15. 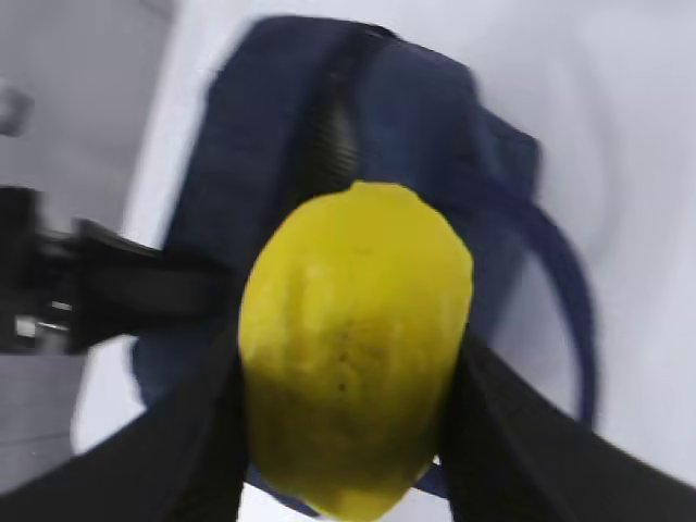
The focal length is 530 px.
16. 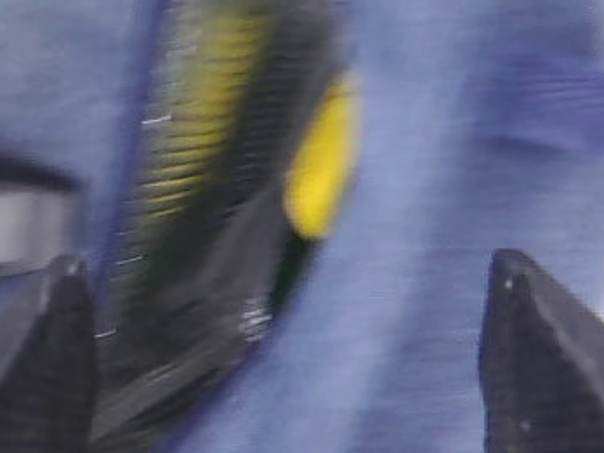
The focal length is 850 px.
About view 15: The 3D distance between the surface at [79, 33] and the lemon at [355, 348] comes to 879 mm.
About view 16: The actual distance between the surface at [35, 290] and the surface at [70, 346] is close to 8 mm.
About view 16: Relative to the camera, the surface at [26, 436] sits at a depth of 97 mm.
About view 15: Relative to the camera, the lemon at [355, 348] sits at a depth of 89 mm.
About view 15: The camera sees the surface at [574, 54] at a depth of 345 mm.
